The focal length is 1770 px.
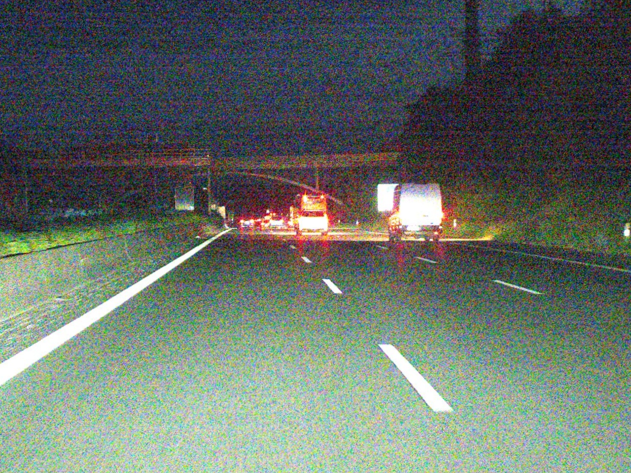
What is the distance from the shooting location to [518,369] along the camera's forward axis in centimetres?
1702

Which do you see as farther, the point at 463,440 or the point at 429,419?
the point at 429,419

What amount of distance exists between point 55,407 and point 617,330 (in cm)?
1054

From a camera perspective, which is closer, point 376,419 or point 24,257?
point 376,419

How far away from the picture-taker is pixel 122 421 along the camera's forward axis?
1277cm

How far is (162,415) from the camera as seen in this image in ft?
43.7

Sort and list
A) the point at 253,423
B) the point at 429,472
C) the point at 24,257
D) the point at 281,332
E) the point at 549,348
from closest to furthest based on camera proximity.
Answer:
the point at 429,472 < the point at 253,423 < the point at 549,348 < the point at 281,332 < the point at 24,257

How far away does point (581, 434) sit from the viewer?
12230mm

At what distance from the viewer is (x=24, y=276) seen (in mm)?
24916

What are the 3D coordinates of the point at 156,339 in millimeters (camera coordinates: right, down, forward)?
(-1875, 1197, 20820)

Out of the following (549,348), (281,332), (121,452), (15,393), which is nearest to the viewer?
(121,452)

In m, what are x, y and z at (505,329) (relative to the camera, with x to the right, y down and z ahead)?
(2.41, 1.18, 22.52)

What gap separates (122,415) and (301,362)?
14.9ft

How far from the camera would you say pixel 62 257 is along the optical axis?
29.7 m

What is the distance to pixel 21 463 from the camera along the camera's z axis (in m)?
10.7

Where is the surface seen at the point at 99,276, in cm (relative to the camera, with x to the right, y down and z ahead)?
(-423, 78, 3460)

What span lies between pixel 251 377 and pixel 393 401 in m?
2.19

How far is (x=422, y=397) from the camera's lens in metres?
14.5

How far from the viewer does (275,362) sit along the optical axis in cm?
1765

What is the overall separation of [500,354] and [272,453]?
7.60m

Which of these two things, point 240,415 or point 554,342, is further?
point 554,342

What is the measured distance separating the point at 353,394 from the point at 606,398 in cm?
206

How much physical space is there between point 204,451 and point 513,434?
2250 millimetres
